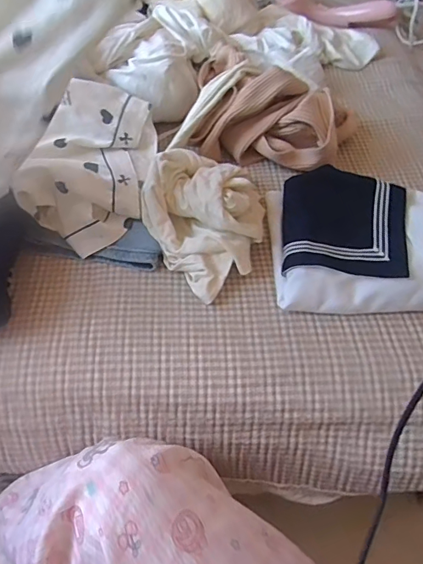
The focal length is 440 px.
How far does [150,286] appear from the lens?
1.984 ft

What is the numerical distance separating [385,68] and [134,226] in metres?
0.64

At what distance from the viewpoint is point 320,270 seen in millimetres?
573

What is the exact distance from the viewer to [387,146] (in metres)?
0.78

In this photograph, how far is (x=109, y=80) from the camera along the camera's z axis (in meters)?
0.72

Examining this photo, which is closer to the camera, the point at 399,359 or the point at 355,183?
the point at 399,359

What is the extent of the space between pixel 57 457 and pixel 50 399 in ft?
0.32

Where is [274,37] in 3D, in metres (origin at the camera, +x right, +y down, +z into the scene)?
(0.122, -0.471, 0.820)

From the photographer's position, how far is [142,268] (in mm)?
619

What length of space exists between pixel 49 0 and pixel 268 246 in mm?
410

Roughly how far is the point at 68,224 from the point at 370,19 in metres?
0.83

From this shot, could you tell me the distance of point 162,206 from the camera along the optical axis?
0.62 m

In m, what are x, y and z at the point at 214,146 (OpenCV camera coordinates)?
(0.005, -0.234, 0.744)

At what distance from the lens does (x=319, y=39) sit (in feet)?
2.84

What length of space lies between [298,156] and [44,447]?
574 mm

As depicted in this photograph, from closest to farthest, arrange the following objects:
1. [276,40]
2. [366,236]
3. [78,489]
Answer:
[78,489] → [366,236] → [276,40]

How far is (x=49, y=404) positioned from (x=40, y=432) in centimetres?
4.2

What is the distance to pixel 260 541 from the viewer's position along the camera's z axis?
1.274 ft

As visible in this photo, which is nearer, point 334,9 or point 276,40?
point 276,40

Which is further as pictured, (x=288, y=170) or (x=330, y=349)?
(x=288, y=170)

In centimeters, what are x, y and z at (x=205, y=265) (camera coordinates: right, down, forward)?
(-0.8, -2.3, 59.1)

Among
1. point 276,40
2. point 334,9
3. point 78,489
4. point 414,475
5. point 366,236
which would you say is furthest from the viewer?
point 334,9

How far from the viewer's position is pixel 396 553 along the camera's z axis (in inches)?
34.69
